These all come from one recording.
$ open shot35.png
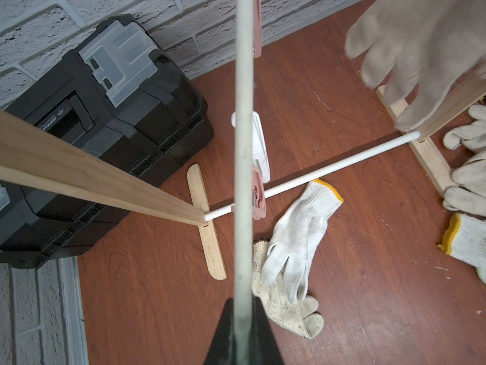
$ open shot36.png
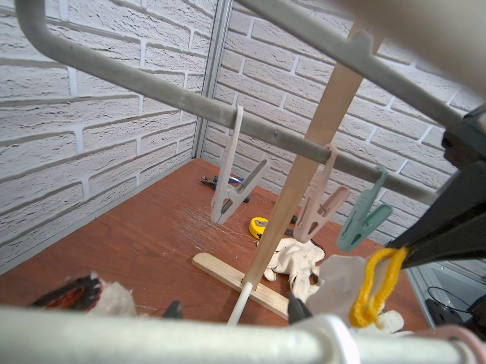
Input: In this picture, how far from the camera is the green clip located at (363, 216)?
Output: 18.4cm.
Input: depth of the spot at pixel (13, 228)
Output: 30.3cm.
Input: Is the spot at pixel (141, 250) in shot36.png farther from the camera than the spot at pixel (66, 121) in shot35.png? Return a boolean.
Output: True
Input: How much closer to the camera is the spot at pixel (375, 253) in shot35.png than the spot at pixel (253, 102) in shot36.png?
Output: 32.0cm.
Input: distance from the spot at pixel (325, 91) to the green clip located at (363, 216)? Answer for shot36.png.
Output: 11.4cm.
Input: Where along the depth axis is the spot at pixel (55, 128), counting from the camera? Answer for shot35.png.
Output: 31.6cm.
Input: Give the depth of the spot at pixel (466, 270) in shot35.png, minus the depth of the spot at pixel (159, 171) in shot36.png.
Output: -28.9cm.
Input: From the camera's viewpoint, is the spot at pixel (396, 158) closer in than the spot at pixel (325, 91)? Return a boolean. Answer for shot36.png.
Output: False
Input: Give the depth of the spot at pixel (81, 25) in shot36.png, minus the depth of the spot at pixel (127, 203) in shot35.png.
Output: 14.3cm.
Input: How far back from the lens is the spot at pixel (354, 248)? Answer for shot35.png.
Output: 36.3cm.
